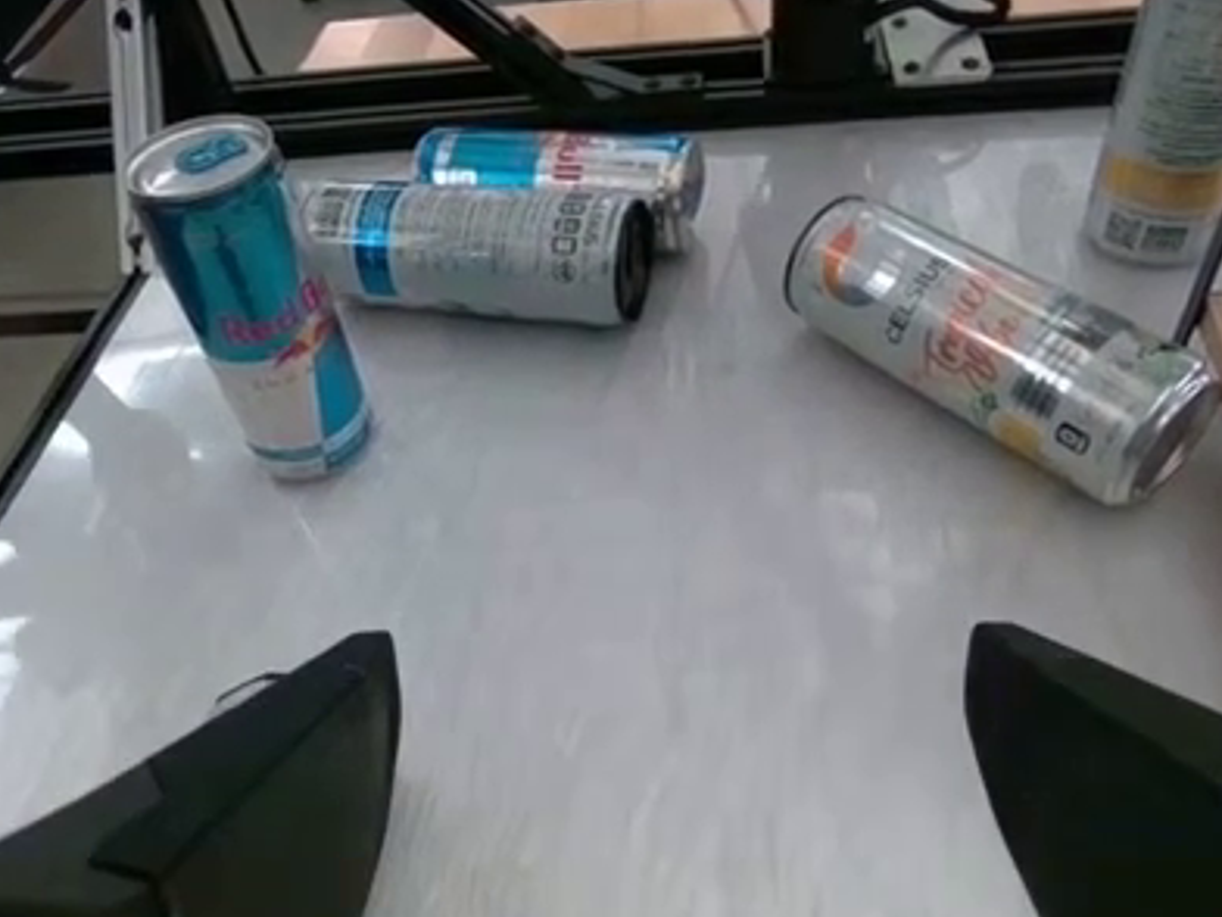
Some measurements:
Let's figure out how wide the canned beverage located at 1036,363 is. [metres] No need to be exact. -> Side to side, the width of the canned beverage located at 1036,363 is about 0.05 metres.
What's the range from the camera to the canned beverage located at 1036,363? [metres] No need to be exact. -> The z-distance from the camera to the canned beverage located at 1036,363 is 0.34 metres.
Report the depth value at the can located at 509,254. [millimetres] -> The camera is separated from the can located at 509,254 by 429 millimetres.
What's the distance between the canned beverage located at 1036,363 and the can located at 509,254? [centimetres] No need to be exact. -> The direct distance between the canned beverage located at 1036,363 and the can located at 509,254 works out to 21 centimetres.
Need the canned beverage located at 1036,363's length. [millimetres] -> End to end, the canned beverage located at 1036,363 spans about 160 millimetres.
